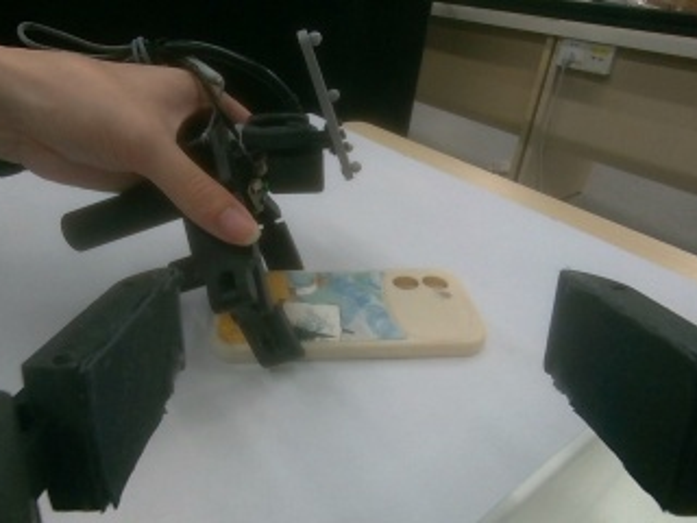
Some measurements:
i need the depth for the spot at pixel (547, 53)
161.9 cm
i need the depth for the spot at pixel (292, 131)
22.9 cm
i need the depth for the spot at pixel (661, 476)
7.4 cm
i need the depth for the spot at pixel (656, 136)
148.8 cm
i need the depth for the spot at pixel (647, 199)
201.5 cm
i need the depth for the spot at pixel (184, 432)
22.3 cm
